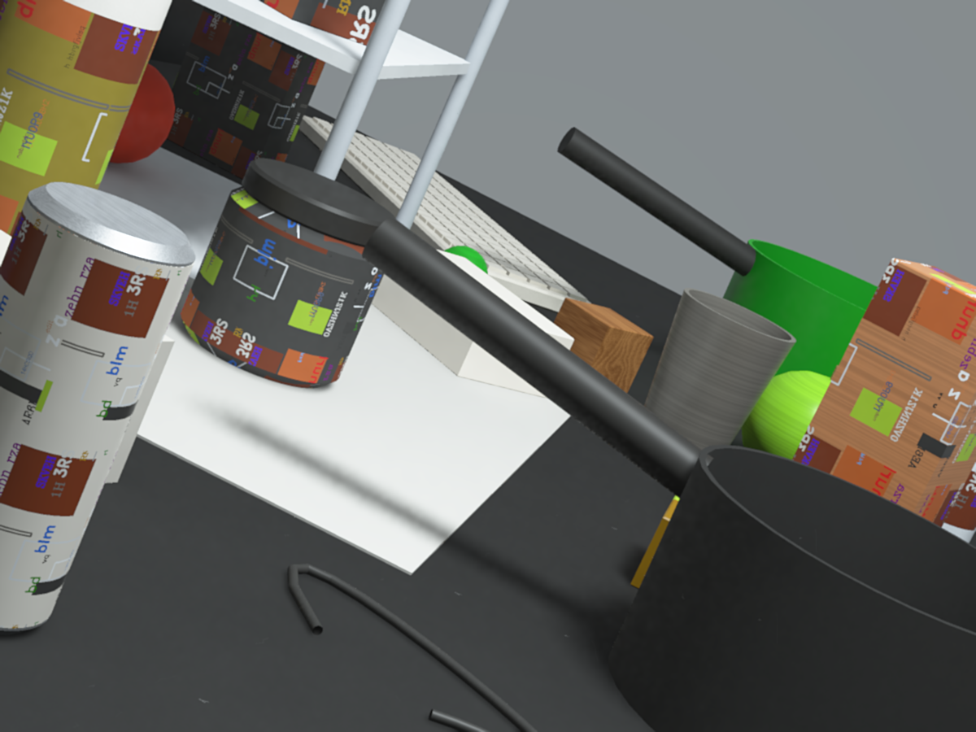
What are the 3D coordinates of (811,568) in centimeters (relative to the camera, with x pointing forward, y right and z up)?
(70.0, 12.0, -7.5)

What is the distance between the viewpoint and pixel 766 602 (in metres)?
0.710

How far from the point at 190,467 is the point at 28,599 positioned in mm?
220

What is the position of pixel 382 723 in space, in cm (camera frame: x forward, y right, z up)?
(64.0, -3.6, -12.1)

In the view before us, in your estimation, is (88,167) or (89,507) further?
(88,167)

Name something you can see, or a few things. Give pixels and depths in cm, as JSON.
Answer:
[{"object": "jar", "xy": [286, 276], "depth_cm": 94.1}, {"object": "cube", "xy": [604, 340], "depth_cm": 125.1}]

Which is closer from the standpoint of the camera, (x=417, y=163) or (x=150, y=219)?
(x=150, y=219)

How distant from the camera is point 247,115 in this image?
143.5 cm

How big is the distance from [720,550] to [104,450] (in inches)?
10.30

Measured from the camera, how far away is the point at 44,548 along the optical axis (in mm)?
574

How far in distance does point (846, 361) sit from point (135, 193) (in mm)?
479

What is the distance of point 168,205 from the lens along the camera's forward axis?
1.205 meters

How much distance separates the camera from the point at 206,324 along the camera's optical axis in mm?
958

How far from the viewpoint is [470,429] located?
1039 mm

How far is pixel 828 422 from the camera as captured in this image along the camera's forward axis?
0.970 metres

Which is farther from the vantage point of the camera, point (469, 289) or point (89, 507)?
point (469, 289)

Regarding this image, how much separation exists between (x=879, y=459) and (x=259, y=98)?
0.652 meters

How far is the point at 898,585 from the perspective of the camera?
0.852 m
